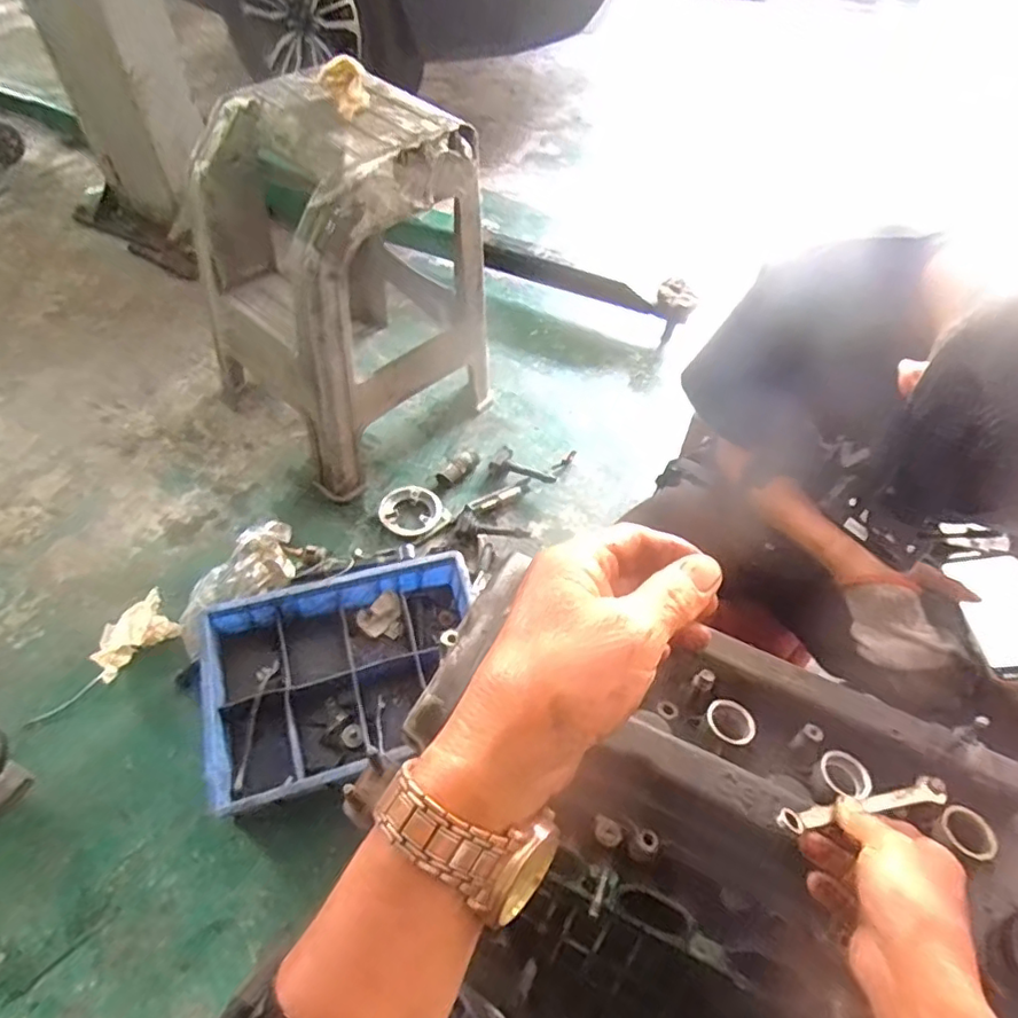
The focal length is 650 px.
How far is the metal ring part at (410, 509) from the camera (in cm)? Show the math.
Endpoints: (377, 512), (443, 512)
Physical span ≈ 13.5 cm
Span in the image = 443 - 377 = 66 px
Depth = focal length * physical span / span in the image = 650 * 13.5 / 66 = 133.0 cm
